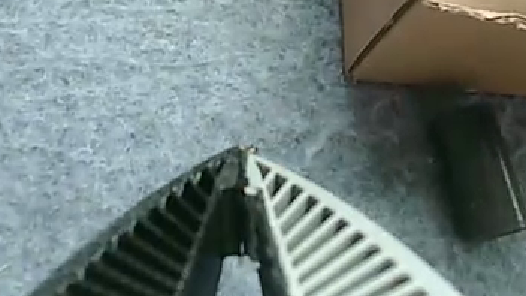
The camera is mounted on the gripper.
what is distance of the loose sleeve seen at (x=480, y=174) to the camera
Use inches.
Roughly 7.1 in.
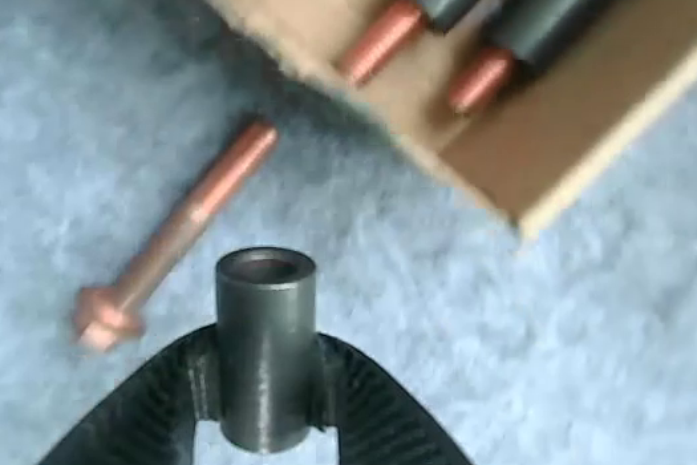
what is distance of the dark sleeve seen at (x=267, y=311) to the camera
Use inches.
Roughly 4.1 in.
